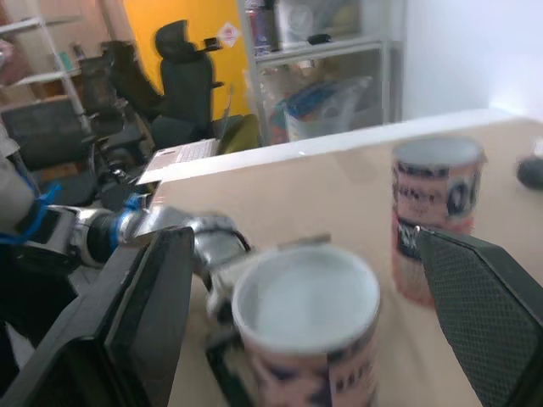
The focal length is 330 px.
I want to know how far the spot at [473, 181] is from the camera.
A) 7.1 cm B) 26.3 cm C) 13.6 cm

B

Which of the spot at [466, 304] or the spot at [22, 221] is the shorter distance from the camera?
A) the spot at [466, 304] B) the spot at [22, 221]

A

What's the z-distance of the spot at [149, 271] from the camera?
A) 11.2 cm B) 6.9 cm

B

What's the camera depth reading for the spot at [441, 211]?
A) 11.3 cm B) 26.5 cm C) 17.3 cm

B

how far is the spot at [473, 181] from the spot at [466, 304] in real life
A) 47.8 cm B) 10.4 cm C) 102.2 cm D) 22.3 cm

D

does the spot at [16, 207] exceed 18 cm in distance from the camera
A) Yes B) No

A

Based on this photo, what's the distance between the spot at [441, 211] and the spot at [16, 207]?
A) 61.4 cm B) 135.6 cm C) 41.3 cm D) 91.3 cm

C

Estimate how far from the lens the spot at [165, 274] is.
A) 7.4 cm B) 1.7 cm C) 2.8 cm D) 4.6 cm

A

